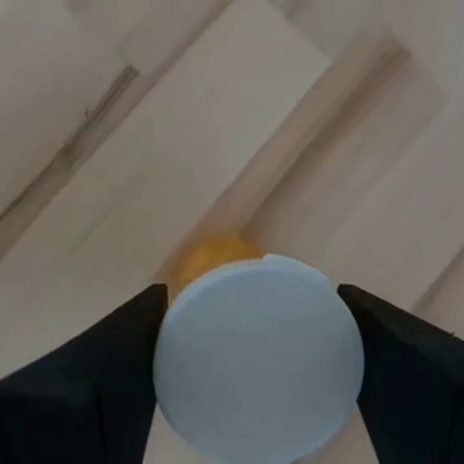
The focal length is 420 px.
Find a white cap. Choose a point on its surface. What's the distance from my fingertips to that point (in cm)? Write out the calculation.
Where the fingertips would meet: at (257, 308), depth ≈ 11.0 cm
White cap: at (258, 355), depth ≈ 8.7 cm
Ahead = object depth - fingertip depth = 8.7 - 11.0 = -2.3 cm
Right of the fingertips ≈ -0.2 cm
Down from the fingertips ≈ 0.6 cm
Distance = sqrt(ahead^2 + right^2 + down^2) = sqrt((-2.3)^2 + (-0.2)^2 + 0.6^2) = 2.4 cm
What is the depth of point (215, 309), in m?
0.09
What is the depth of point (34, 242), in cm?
14.6
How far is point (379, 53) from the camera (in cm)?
16.0
